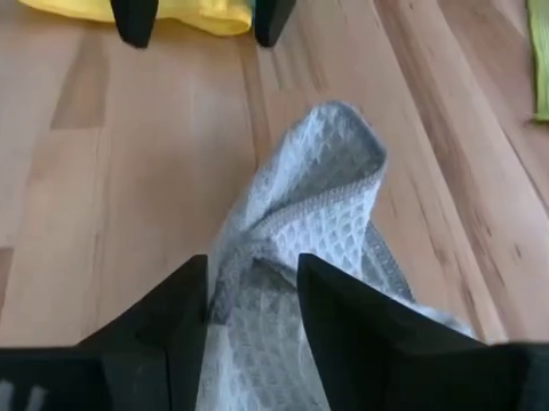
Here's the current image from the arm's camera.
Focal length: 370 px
Question: Sideways move to line up with the grey waffle-weave towel at [300, 212], please. (Unit: millimeters)
Answer: 19 millimeters to the right

Question: Sideways move to line up with the yellow towel at [219, 16], please. (Unit: millimeters)
Answer: 12 millimeters to the left

Question: Based on the wrist camera image, which vertical direction must the end effector shift to point directly at the yellow towel at [219, 16]?
(A) down
(B) up
Answer: (B)

Question: Along the tool's pointing axis, how far past the tip is the yellow towel at [219, 16]?
(A) 93 millimeters
(B) 159 millimeters
Answer: (B)

Question: How far forward must the end effector still travel before its fingertips come level with the grey waffle-weave towel at [300, 212]?
(A) 53 millimeters
(B) 33 millimeters
Answer: (B)

